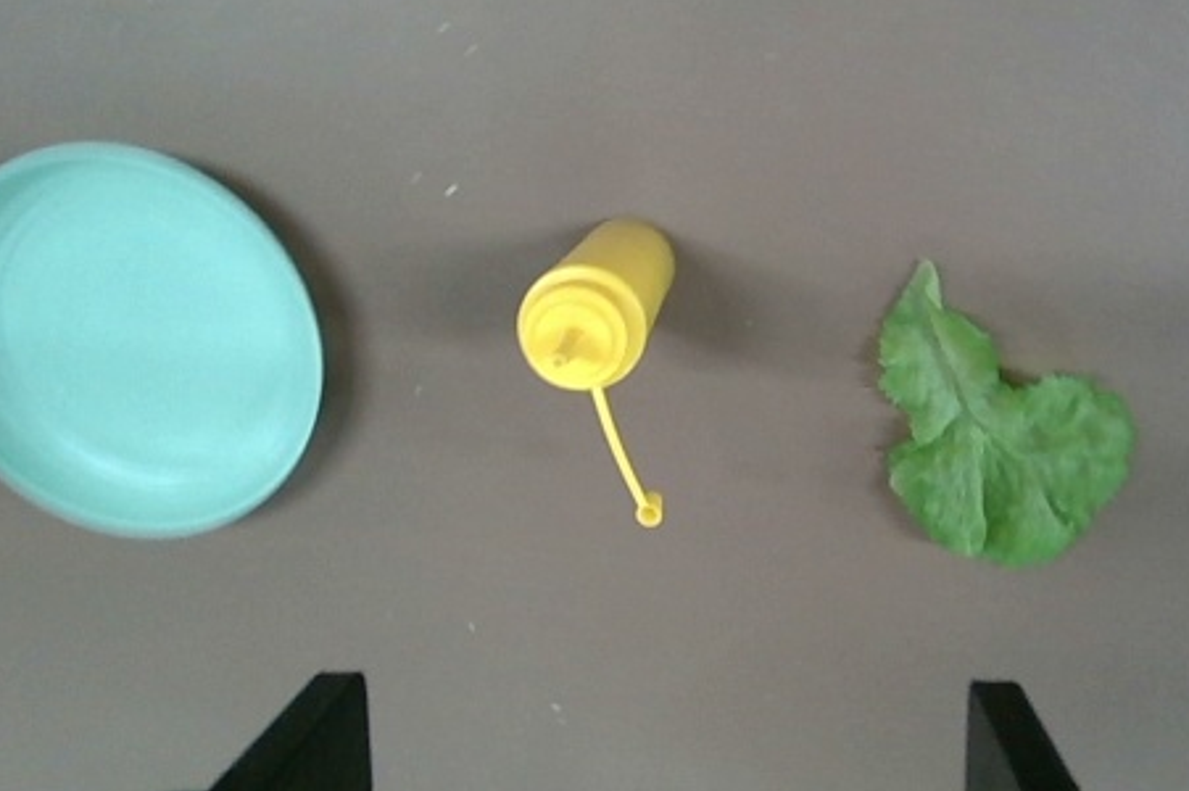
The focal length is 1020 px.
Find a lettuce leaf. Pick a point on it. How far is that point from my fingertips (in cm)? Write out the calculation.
Where the fingertips would meet: pixel (677, 702), depth ≈ 16.4 cm
Lettuce leaf: pixel (1005, 470), depth ≈ 52.6 cm
Forward = object depth − fingertip depth = 52.6 − 16.4 = 36.2 cm
Right of the fingertips ≈ 14.5 cm
Down from the fingertips ≈ 1.2 cm
Distance = √(forward² + right² + down²) = √(36.2² + 14.5² + 1.2²) = 39.0 cm
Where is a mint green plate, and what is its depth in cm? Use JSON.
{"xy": [119, 325], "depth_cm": 52.0}
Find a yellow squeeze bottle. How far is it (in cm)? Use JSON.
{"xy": [589, 312], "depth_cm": 36.4}
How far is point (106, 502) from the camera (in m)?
0.53
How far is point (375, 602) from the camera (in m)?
0.56
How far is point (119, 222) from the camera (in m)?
0.50
